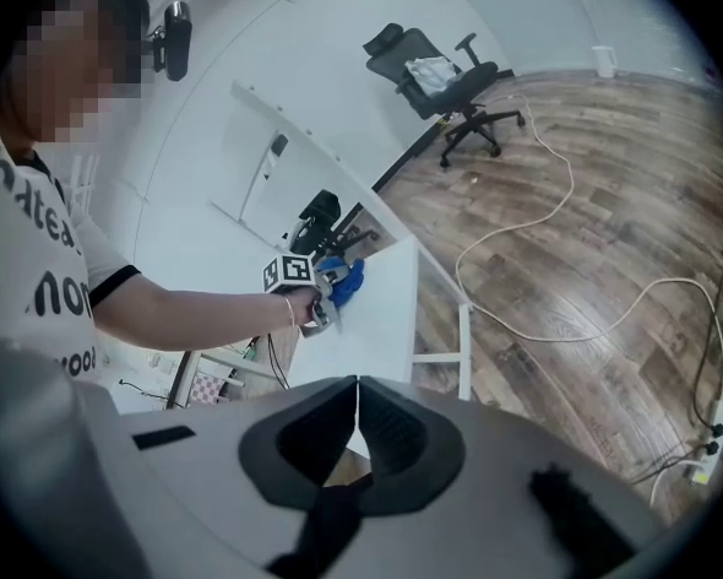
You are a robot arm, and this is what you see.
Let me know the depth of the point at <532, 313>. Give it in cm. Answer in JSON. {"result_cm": 45.1}
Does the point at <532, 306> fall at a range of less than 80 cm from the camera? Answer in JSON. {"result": true}
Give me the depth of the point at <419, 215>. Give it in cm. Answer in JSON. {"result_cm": 110.6}
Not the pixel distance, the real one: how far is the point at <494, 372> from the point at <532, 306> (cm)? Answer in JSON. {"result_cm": 24.0}
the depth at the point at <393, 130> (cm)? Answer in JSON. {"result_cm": 149.1}
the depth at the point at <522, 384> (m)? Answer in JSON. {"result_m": 0.391}
